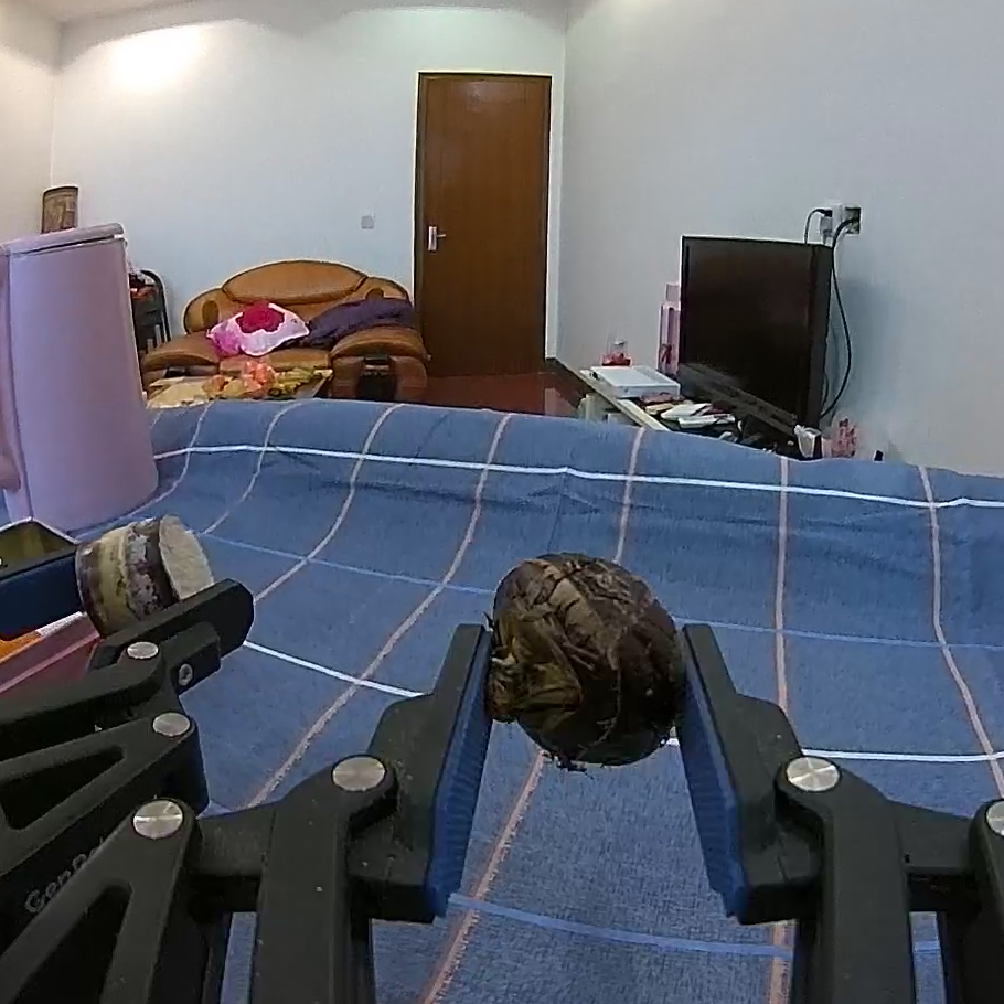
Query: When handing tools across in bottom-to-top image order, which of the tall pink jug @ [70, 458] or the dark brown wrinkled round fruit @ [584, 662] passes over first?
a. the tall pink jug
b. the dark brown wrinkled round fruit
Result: b. the dark brown wrinkled round fruit
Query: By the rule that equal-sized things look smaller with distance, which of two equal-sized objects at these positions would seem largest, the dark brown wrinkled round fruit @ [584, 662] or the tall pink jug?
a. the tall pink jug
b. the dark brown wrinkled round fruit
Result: b. the dark brown wrinkled round fruit
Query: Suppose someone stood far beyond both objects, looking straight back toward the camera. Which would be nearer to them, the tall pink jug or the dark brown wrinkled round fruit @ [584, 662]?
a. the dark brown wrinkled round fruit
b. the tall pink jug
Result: b. the tall pink jug
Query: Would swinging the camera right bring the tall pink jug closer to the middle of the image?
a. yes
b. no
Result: b. no
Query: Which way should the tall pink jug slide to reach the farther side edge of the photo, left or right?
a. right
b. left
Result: a. right
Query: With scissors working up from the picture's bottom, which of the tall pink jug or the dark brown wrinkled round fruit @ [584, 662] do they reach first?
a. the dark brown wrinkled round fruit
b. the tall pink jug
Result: a. the dark brown wrinkled round fruit
